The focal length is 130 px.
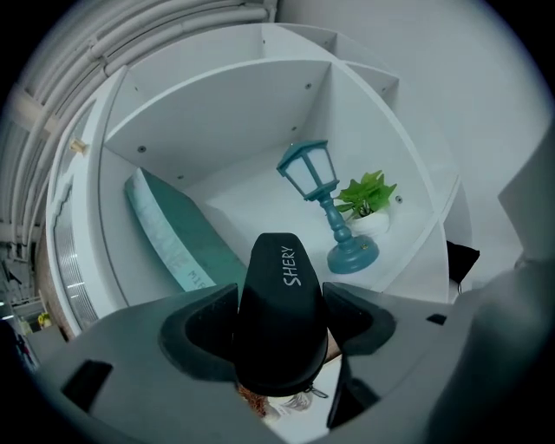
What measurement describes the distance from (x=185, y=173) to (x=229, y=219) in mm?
153

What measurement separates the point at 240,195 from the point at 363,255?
29.7 cm

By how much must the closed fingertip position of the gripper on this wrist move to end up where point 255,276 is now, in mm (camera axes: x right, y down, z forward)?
(-28, -5, -3)

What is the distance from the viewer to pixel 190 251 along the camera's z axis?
126 millimetres

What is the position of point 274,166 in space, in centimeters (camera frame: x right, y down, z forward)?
(-1.1, -14.7, 34.5)

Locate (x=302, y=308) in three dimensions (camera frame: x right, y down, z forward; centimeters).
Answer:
(1.8, 6.8, 8.9)

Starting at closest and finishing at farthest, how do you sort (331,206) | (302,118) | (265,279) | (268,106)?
(265,279)
(331,206)
(268,106)
(302,118)

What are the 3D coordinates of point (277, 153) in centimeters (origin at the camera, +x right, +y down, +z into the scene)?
(-0.2, -19.1, 34.7)

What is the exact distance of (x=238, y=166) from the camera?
0.331 metres

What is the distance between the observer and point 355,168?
24.3cm

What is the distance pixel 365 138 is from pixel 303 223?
9.24 inches

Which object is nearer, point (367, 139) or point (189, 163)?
point (367, 139)

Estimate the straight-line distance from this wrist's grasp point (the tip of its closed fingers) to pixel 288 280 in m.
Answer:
0.010

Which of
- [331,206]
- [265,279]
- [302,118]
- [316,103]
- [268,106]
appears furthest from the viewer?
[302,118]

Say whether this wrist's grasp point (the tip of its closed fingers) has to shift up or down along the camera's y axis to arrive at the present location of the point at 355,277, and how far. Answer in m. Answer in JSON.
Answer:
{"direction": "down", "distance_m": 0.023}

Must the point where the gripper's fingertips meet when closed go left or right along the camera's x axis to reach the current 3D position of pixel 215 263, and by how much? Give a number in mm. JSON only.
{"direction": "left", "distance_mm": 93}

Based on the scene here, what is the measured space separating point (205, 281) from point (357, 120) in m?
0.327

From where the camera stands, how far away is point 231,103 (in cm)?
16.1

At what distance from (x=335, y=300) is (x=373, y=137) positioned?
0.246 meters

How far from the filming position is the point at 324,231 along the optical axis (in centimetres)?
33.6

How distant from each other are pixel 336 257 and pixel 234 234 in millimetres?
245

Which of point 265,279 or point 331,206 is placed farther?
point 331,206

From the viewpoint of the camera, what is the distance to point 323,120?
240 millimetres

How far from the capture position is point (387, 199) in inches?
5.85

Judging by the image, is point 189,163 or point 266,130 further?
point 266,130

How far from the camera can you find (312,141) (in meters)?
0.141

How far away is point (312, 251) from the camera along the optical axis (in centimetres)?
32.6
